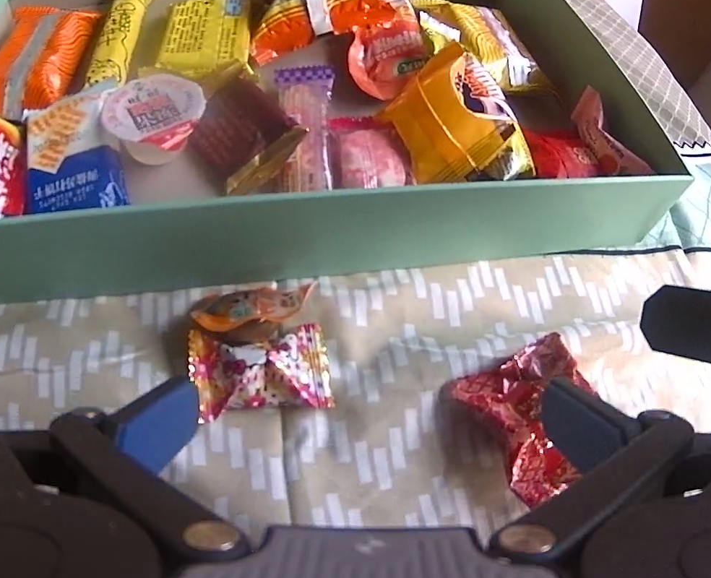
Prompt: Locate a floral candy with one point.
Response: (261, 377)

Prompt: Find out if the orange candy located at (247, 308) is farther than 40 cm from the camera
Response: Nope

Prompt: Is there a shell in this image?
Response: Nope

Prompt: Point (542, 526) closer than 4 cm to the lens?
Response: Nope

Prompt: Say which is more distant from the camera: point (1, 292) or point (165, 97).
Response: Point (165, 97)

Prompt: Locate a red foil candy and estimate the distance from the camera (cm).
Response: (515, 408), 20 cm

